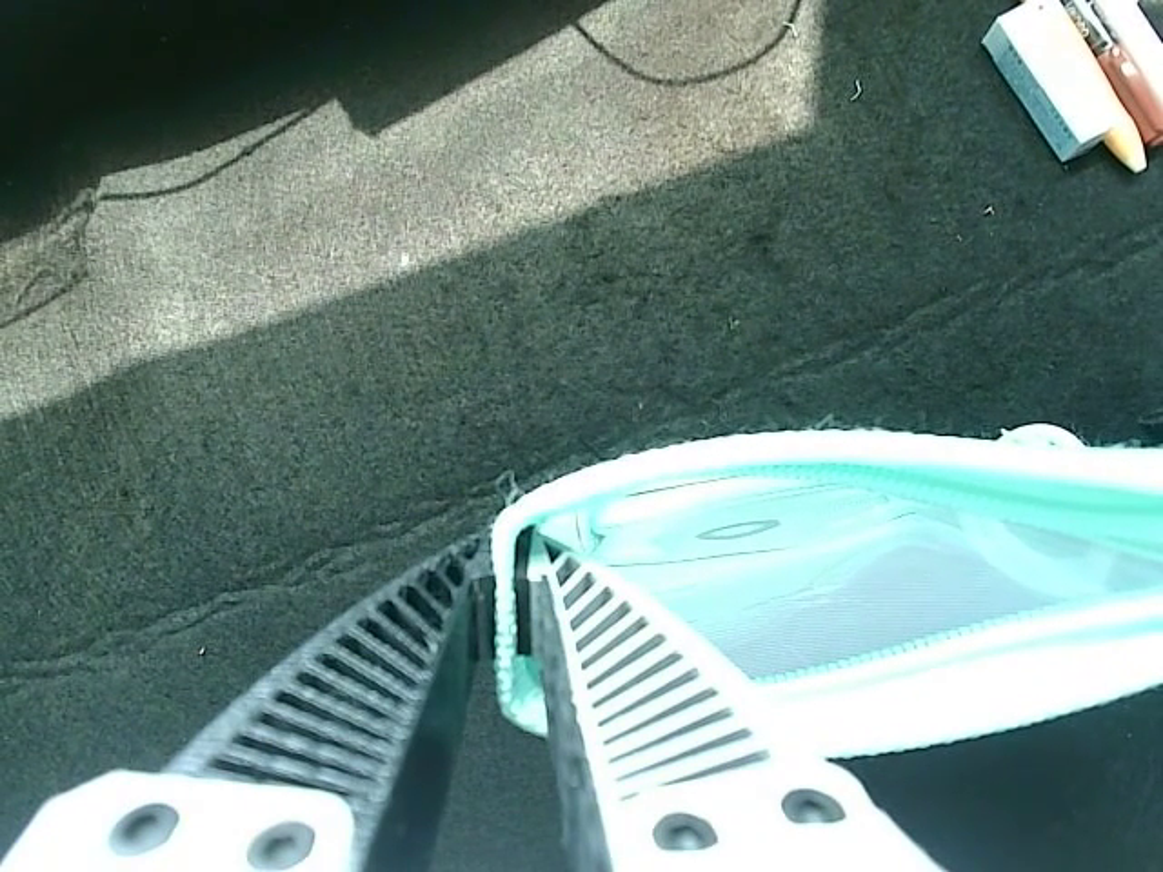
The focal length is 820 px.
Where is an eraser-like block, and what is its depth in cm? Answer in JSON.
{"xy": [1060, 86], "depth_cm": 25.8}
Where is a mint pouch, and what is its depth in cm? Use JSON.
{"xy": [922, 607], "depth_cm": 16.9}
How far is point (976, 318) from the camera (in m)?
0.270
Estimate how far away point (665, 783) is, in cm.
8.3
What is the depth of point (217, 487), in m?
0.283
